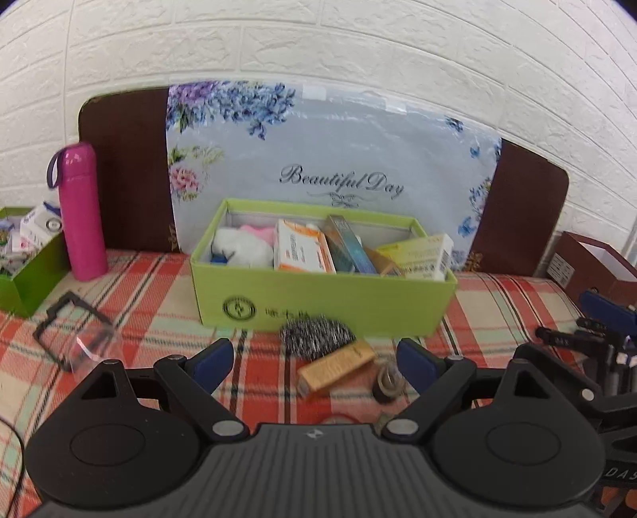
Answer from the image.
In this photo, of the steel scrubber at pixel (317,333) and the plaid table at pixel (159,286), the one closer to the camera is the steel scrubber.
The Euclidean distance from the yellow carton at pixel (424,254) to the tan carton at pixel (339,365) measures 16.3 cm.
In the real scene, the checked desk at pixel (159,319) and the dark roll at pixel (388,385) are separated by 26.3 cm, point to point.
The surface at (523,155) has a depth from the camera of 37.2 cm.
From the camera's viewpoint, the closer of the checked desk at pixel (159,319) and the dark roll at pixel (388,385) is the dark roll.
